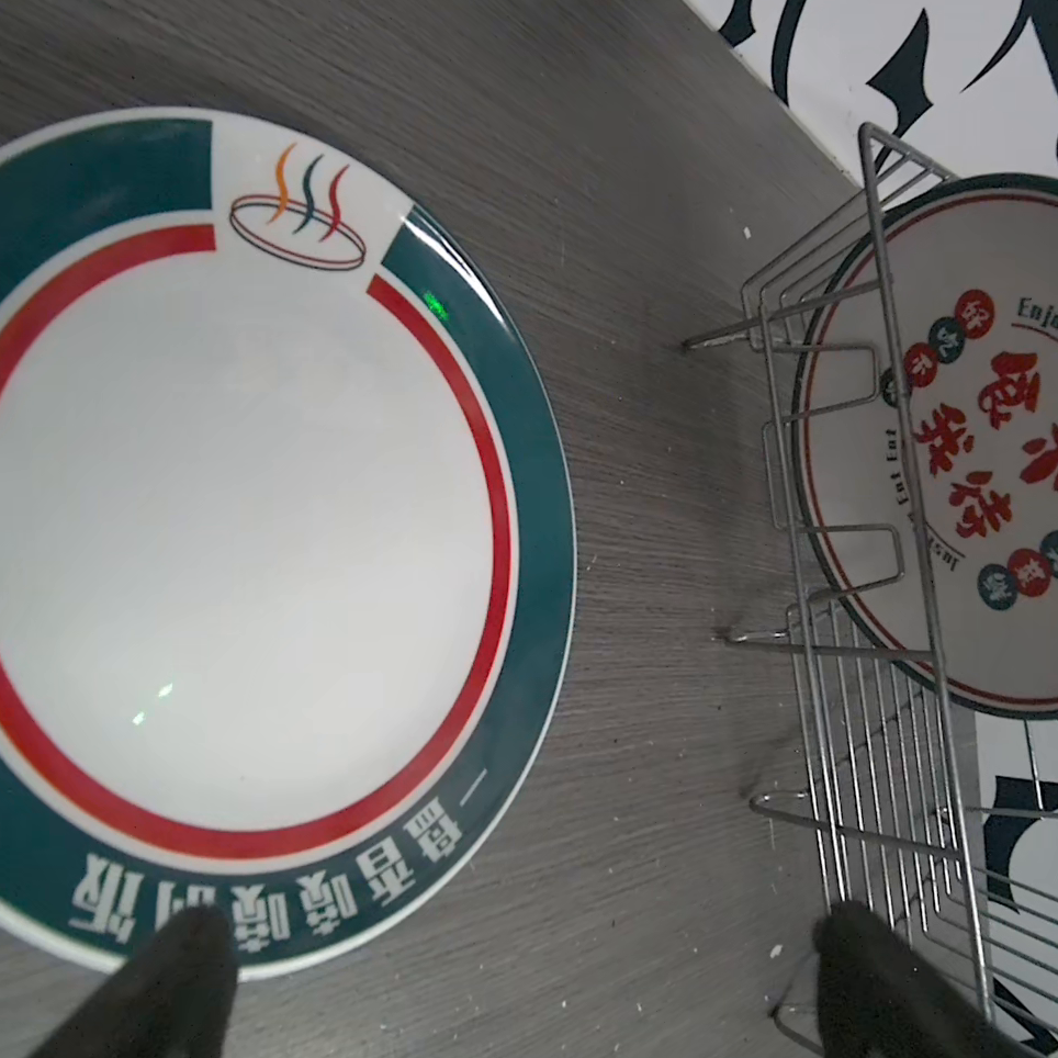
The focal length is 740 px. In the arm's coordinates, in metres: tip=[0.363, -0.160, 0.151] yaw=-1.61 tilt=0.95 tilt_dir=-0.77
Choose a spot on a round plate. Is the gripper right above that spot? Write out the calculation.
Round plate: pixel (184, 528)
Spot straight below the gripper: (509, 955)
Offset right in the image ~ 0.000 m
Offset up in the image ~ 0.070 m
Image right, in the arm's axes = (cos(yaw), sin(yaw)) = (cos(-1.61), sin(-1.61)) = (-0.039, -0.999)
Image up, in the arm's axes = (-sin(yaw), cos(yaw)) = (0.999, -0.039)
Move = offset right * image right + offset up * image up = 0.000 * (-0.039, -0.999) + 0.070 * (0.999, -0.039) = (0.070, -0.003) m
Target = tip + move = (0.363, -0.160) + (0.070, -0.003) = (0.433, -0.163) m
Distance to move = sqrt(0.070**2 + (-0.003)**2) = 0.070 m
Lined up (within 0.02 m)? 0.070 >= 0.02, so no
